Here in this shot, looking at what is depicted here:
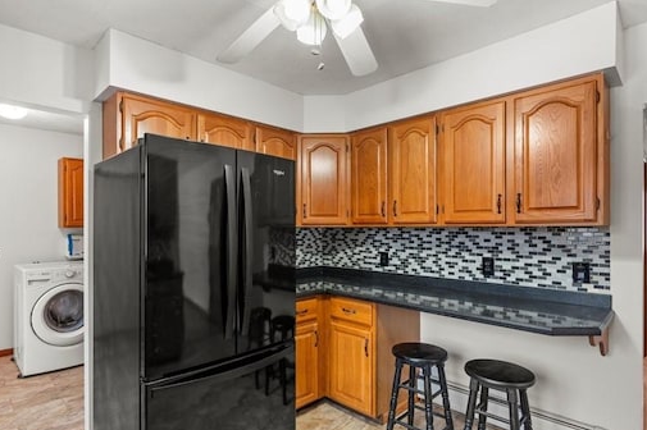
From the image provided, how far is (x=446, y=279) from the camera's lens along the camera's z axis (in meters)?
2.92

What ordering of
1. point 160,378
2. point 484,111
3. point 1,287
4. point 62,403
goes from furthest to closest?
point 1,287
point 62,403
point 484,111
point 160,378

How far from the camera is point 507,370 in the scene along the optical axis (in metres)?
2.09

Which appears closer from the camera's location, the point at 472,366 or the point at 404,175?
the point at 472,366

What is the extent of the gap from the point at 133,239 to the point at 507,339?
2360 millimetres

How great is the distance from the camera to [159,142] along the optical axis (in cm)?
172

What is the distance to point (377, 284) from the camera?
3.16 metres

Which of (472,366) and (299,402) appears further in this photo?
(299,402)

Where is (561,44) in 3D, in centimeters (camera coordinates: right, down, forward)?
(125, -90, 216)

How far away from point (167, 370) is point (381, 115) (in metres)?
2.24

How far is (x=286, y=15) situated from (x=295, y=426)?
2216 mm

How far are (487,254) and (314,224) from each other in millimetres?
1305

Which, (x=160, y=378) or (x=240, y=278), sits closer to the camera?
(x=160, y=378)

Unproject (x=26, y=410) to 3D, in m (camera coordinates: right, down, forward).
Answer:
(-2.25, 1.48, 2.77)

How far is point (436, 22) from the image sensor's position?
7.10 feet

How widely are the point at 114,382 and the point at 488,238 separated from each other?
8.08 ft

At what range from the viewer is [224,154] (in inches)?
76.8

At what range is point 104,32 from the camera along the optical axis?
218 centimetres

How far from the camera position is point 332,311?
282 cm

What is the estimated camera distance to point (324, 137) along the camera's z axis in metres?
3.25

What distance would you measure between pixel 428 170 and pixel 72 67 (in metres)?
2.33

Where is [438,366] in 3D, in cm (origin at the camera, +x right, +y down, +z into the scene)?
(68, 90, 229)

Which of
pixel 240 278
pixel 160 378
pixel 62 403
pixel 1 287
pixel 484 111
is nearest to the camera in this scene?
pixel 160 378
